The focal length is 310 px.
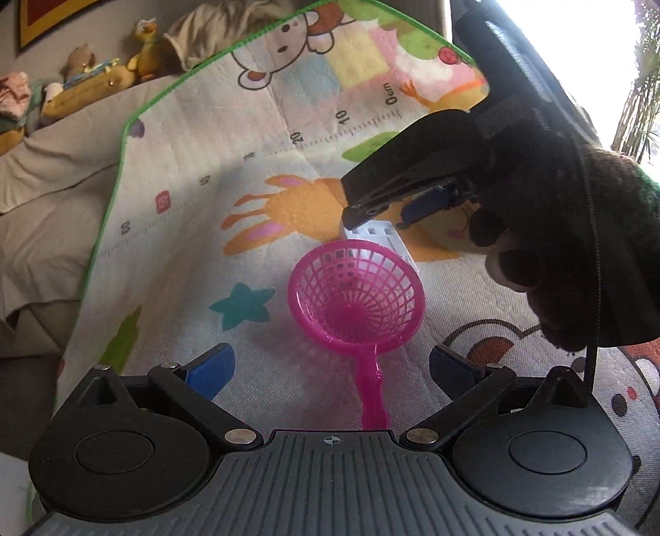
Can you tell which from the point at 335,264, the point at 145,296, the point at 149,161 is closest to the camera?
the point at 335,264

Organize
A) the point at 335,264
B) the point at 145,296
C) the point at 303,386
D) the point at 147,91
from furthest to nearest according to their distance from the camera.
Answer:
the point at 147,91
the point at 145,296
the point at 335,264
the point at 303,386

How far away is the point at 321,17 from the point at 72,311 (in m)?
0.860

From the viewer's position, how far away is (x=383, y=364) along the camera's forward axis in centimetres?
17.6

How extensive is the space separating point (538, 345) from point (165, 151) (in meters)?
0.710

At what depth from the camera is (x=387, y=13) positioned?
0.436 meters

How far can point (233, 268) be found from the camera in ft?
0.788

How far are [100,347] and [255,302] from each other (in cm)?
33.3

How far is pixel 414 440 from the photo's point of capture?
6.1cm

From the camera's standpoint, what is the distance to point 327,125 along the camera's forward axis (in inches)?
21.73

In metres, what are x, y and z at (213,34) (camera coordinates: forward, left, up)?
(0.747, 0.395, 0.799)

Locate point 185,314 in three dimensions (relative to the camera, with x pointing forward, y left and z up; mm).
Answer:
(208, 107, -31)

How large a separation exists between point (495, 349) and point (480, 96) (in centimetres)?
52.7

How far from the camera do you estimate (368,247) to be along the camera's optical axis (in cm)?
20.3

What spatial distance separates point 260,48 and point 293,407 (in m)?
0.641

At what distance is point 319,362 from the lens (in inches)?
6.80

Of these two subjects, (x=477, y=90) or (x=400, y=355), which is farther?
(x=477, y=90)

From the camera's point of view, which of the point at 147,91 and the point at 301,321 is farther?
the point at 147,91

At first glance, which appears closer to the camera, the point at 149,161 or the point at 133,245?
the point at 133,245

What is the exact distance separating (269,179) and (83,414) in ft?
1.207

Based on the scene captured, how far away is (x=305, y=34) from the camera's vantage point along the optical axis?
47.5 cm

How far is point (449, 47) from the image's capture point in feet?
1.477

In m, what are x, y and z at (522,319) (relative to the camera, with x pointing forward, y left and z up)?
(0.197, -0.142, -0.035)
